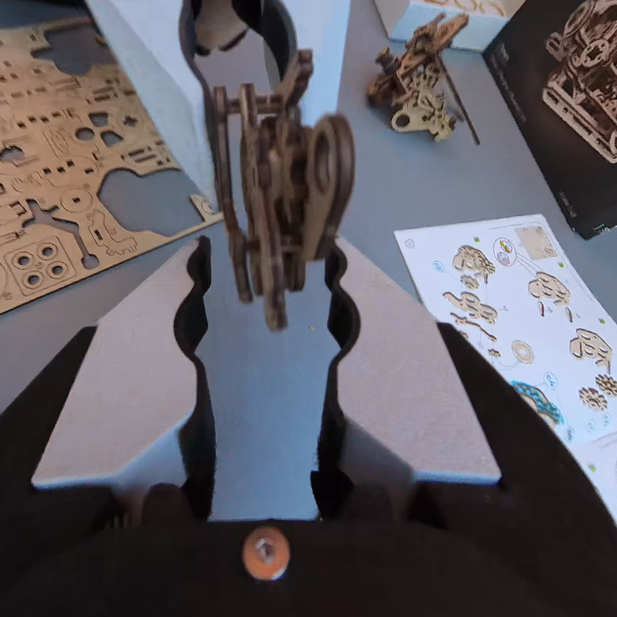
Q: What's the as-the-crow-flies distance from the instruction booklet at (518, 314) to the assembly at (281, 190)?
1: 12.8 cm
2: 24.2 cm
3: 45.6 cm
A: 2
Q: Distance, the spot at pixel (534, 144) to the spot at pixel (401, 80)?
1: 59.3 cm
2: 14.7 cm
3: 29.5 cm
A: 2
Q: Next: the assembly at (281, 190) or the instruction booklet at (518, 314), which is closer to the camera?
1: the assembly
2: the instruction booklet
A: 1
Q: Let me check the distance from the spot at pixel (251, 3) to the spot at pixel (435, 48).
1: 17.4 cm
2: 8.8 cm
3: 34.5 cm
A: 1
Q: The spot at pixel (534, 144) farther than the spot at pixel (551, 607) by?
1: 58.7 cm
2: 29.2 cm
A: 2
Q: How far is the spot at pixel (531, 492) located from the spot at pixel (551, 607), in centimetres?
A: 1.7 cm
